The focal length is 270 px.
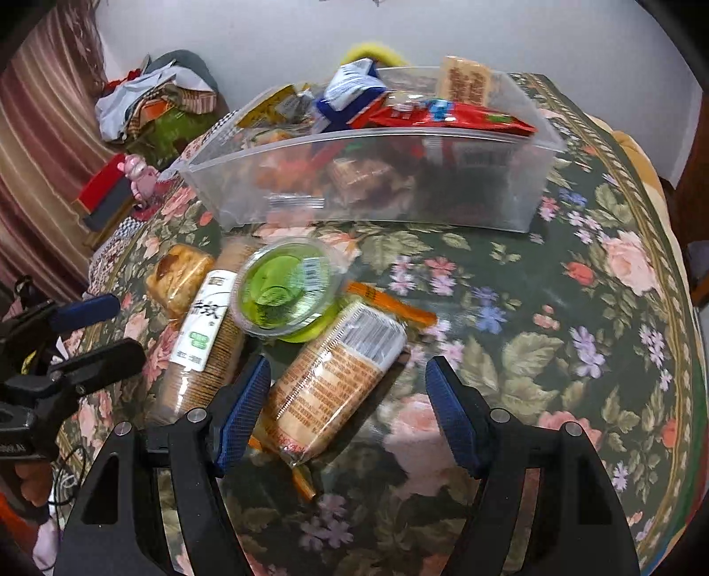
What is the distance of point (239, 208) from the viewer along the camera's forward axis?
20.5cm

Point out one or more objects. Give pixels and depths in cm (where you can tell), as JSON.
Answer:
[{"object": "clear plastic bin", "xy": [488, 190]}, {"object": "long cracker sleeve", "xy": [200, 350], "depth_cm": 12.2}, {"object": "orange-print cracker pack", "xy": [333, 376], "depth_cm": 10.7}, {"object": "wrapped pastry", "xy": [177, 274], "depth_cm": 17.1}, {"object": "green jelly cup", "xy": [284, 290], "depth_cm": 12.4}, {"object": "pink toy", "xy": [140, 175], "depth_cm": 71.9}]

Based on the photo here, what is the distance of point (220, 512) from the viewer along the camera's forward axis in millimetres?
42

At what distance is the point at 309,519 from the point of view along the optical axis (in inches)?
3.48

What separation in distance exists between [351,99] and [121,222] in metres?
0.98

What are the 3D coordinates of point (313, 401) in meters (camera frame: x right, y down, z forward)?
(-0.013, 0.043, 0.103)

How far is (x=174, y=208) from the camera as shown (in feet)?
0.96

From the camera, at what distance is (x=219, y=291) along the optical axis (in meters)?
0.14

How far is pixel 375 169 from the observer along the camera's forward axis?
5.66 inches

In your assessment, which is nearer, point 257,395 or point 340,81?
point 257,395

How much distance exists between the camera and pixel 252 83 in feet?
3.74

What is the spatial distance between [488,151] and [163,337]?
254 millimetres

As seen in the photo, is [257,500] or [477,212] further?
[477,212]

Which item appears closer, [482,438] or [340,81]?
[482,438]

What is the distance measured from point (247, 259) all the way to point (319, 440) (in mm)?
107

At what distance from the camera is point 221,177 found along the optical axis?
0.17 meters

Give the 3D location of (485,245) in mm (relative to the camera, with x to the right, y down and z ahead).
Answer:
(85, -30, 152)

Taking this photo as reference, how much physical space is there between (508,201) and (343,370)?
0.13 metres
